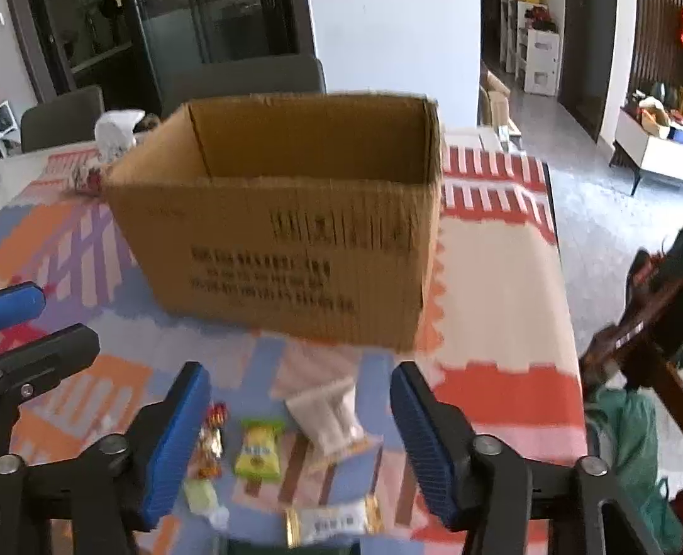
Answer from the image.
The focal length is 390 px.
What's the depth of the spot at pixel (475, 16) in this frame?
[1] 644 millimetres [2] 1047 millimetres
2
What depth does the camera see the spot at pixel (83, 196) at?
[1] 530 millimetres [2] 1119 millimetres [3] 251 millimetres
1
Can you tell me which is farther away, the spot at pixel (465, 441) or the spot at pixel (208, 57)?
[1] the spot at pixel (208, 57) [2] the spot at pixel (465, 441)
1
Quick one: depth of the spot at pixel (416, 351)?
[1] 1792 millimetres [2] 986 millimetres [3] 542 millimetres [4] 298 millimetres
4
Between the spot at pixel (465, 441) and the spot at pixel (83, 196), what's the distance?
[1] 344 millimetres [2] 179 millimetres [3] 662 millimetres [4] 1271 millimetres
3
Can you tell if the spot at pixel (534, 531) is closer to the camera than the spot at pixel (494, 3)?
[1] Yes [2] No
1
